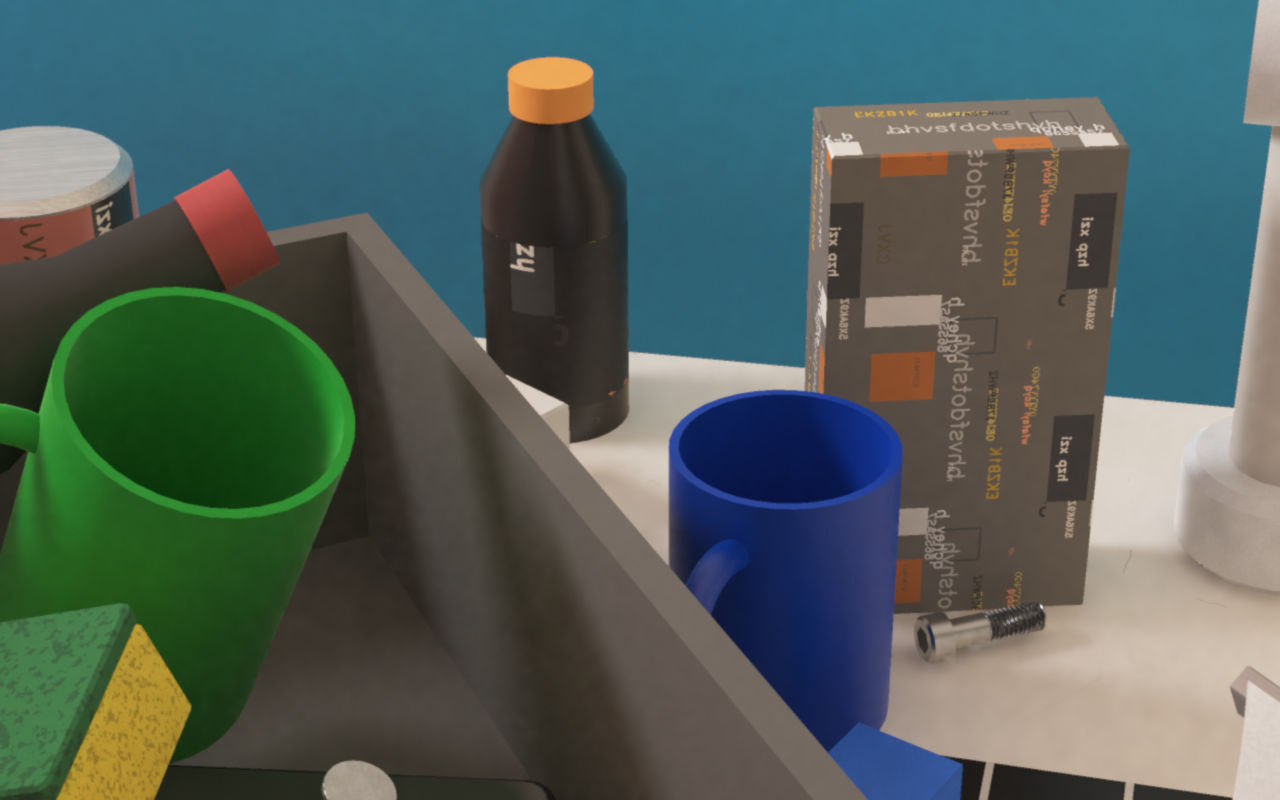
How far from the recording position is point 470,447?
697mm

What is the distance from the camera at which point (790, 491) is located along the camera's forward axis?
29.50 inches

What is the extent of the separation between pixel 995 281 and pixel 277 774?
0.262m

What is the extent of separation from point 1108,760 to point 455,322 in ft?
0.781

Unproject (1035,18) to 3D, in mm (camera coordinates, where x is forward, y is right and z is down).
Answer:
(1010, 167, -162)

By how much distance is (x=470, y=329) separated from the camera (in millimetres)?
1142

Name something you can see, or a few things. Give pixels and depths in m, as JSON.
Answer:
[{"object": "bolt", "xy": [974, 629], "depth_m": 0.765}, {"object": "bottle", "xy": [558, 248], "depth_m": 0.848}]

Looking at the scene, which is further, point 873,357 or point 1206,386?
point 1206,386

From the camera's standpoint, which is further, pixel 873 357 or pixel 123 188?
pixel 123 188

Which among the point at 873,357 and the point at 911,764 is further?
the point at 873,357

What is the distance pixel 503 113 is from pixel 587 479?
18.62 inches

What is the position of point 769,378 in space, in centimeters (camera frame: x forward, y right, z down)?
(93.1, 5.1, -0.8)

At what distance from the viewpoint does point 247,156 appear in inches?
44.11

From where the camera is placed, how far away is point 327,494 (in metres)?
0.616

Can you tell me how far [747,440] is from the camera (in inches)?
29.08

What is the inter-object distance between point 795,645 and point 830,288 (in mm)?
111

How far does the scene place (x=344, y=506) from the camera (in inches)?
32.23

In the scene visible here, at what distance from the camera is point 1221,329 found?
3.487 feet
